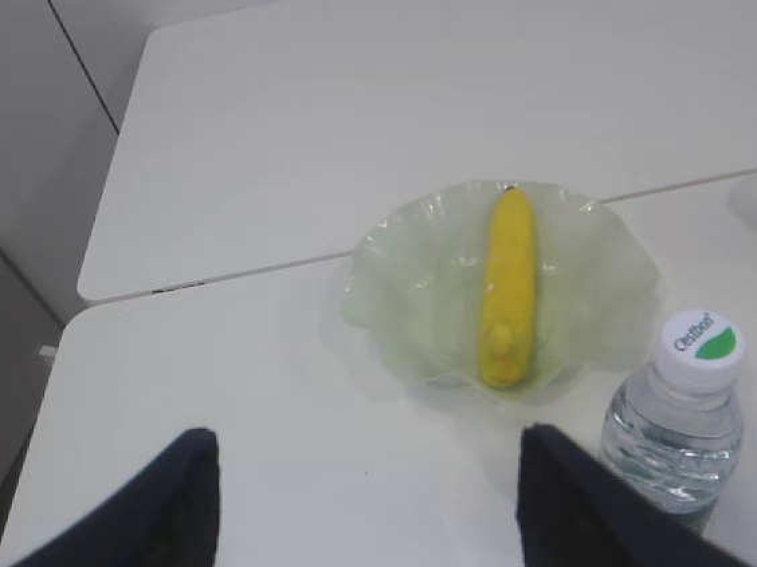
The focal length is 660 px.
Which way must you shift to be aligned with the yellow banana at column 505, row 347: left or right?
Right.
Tell me how far the end effector's fingertips are from the pale green plate at column 415, row 288. Use millimetres.
423 millimetres.
how much further forward from the jaw tips to the yellow banana at column 505, row 347
Use millimetres.
258 millimetres.
